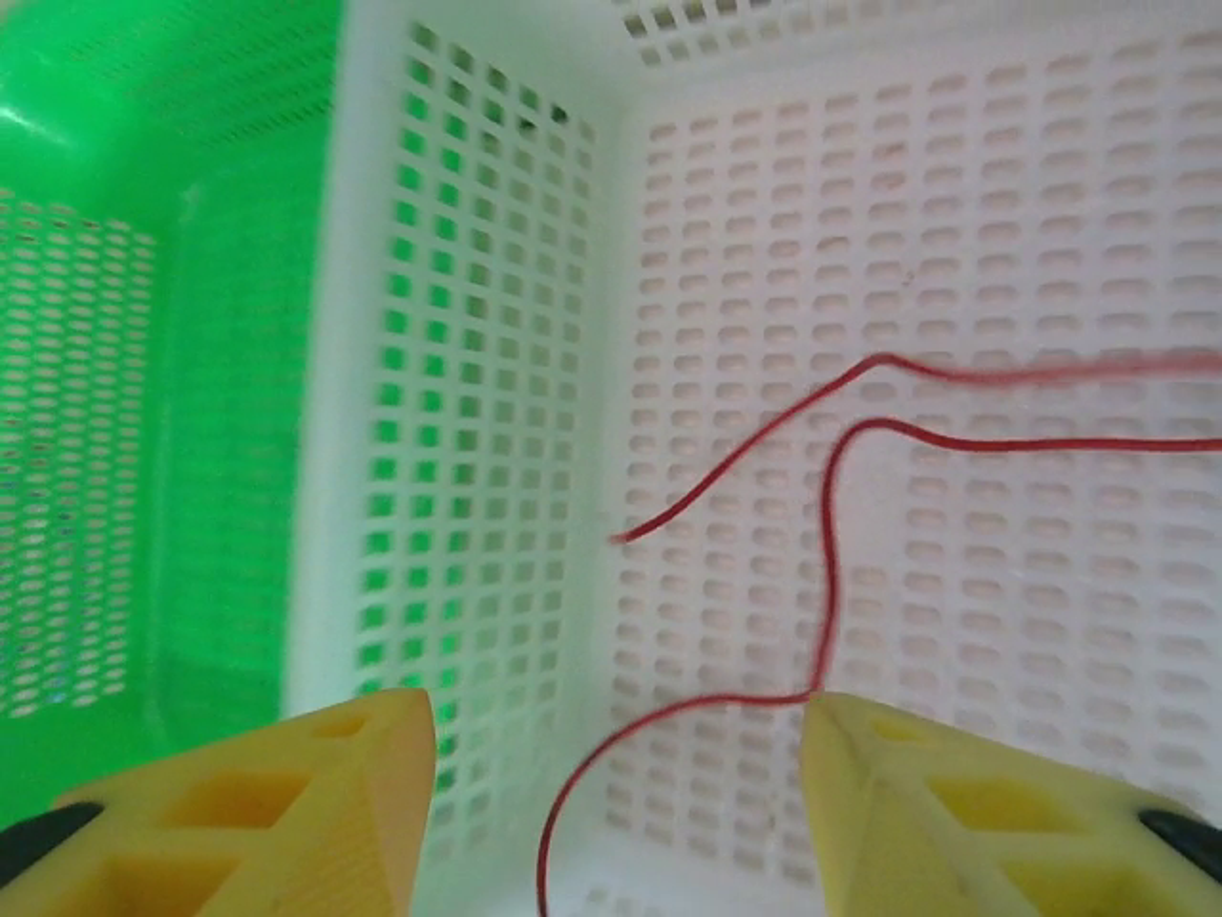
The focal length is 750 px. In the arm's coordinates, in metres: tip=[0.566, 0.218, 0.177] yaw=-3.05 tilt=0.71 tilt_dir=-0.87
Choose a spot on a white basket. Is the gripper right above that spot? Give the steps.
White basket: at (749, 195)
Where the gripper would land: (835, 612)
Error right in the image ≈ -0.025 m
Error up in the image ≈ 0.136 m
Image right, in the arm's axes = (cos(yaw), sin(yaw)) = (cos(-3.05), sin(-3.05)) = (-0.996, -0.091)
Image up, in the arm's axes = (-sin(yaw), cos(yaw)) = (0.091, -0.996)
Move = error right × image right + error up × image up = -0.025 × (-0.996, -0.091) + 0.136 × (0.091, -0.996) = (0.037, -0.133) m
New position = tip + move = (0.566, 0.218) + (0.037, -0.133) = (0.603, 0.085) m
Length of the move = √(0.037² + (-0.133)²) = 0.138 m
Lined up (within 0.02 m)? 0.138 ≥ 0.02, so no
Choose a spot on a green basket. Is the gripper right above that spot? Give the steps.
Green basket: at (163, 123)
Where the gripper would land: (835, 612)
Error right in the image ≈ -0.297 m
Error up in the image ≈ 0.216 m
Image right, in the arm's axes = (cos(yaw), sin(yaw)) = (cos(-3.05), sin(-3.05)) = (-0.996, -0.091)
Image up, in the arm's axes = (-sin(yaw), cos(yaw)) = (0.091, -0.996)
Move = error right × image right + error up × image up = -0.297 × (-0.996, -0.091) + 0.216 × (0.091, -0.996) = (0.315, -0.188) m
New position = tip + move = (0.566, 0.218) + (0.315, -0.188) = (0.881, 0.030) m
Length of the move = √(0.315² + (-0.188)²) = 0.367 m
Lined up (within 0.02 m)? 0.367 ≥ 0.02, so no
